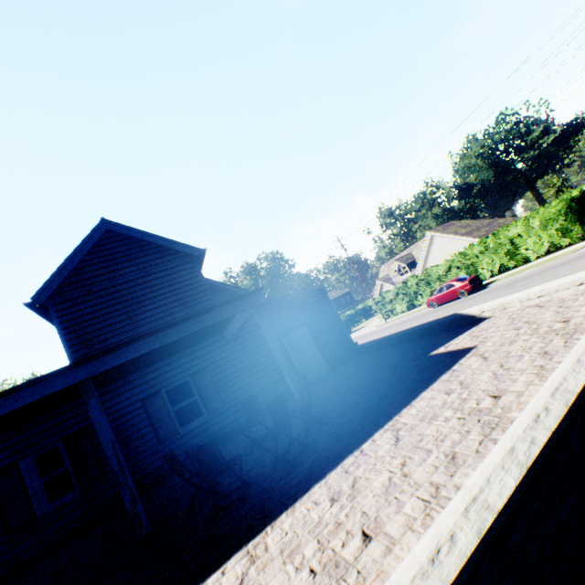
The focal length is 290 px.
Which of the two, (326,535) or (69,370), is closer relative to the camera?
(326,535)

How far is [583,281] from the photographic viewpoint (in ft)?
19.9

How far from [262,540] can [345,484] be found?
1.17 meters

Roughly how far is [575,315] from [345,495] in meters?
4.98

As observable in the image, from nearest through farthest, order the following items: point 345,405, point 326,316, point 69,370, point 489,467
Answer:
point 489,467 < point 69,370 < point 345,405 < point 326,316

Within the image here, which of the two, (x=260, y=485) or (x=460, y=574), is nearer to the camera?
(x=460, y=574)

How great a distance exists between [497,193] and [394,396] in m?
94.5

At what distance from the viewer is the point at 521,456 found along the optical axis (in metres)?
2.27

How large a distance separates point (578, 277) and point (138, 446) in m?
12.7

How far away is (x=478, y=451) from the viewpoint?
306cm

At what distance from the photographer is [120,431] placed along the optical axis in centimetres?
948

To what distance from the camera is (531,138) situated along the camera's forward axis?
222 ft

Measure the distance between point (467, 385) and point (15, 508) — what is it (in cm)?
1182

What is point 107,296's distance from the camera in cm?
1069

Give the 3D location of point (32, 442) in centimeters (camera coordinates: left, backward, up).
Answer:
(768, -864, -444)

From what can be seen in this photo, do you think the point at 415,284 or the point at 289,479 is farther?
the point at 415,284

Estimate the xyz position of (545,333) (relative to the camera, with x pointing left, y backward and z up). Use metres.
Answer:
(-4.34, -5.02, -0.70)

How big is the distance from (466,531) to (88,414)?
1092 centimetres

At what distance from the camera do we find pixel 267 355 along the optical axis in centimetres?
1212

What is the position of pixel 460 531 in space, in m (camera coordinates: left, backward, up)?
(-1.09, -1.91, -1.56)

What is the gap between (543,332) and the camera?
16.7 feet

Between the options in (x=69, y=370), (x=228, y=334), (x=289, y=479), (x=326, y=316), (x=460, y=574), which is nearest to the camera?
(x=460, y=574)

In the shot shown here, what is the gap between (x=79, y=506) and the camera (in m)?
8.55
